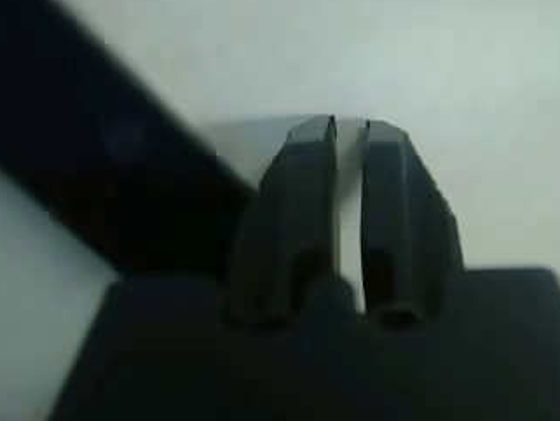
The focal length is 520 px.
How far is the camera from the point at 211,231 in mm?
123

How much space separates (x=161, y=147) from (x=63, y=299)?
0.143 ft

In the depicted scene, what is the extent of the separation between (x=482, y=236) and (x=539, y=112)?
0.115 ft

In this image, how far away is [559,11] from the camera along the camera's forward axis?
11.2cm

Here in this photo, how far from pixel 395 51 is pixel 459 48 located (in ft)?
0.05

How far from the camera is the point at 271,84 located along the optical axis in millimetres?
115

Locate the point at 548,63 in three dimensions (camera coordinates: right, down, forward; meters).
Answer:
(0.065, -0.035, 0.116)

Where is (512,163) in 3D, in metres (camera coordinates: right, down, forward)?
(0.059, -0.012, 0.125)

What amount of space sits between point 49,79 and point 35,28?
10 millimetres

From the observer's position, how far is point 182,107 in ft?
0.38

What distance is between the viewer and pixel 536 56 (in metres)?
0.12

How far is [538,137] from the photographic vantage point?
0.12 m

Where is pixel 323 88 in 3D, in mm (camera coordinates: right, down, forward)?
(10, -28, 116)

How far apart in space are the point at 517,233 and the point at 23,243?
0.12 metres

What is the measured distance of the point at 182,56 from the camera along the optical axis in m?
0.11

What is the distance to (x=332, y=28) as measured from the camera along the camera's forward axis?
11.1cm

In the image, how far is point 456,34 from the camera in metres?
0.11

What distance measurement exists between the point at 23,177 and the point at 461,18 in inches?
4.01
